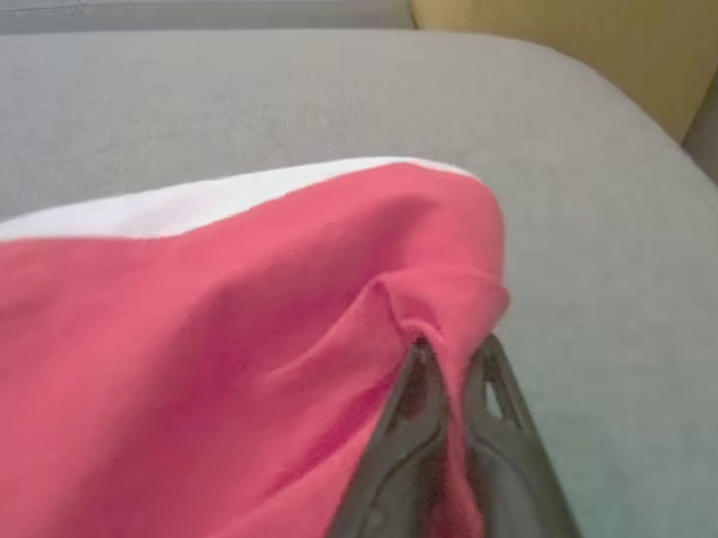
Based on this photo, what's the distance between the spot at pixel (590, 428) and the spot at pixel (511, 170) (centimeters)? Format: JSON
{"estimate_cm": 13.6}

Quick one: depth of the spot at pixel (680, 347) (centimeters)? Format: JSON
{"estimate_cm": 18.6}

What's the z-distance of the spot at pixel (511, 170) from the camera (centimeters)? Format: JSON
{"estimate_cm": 25.8}

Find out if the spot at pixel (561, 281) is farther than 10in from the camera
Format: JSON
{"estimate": false}

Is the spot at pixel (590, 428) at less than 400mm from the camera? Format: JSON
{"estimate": true}

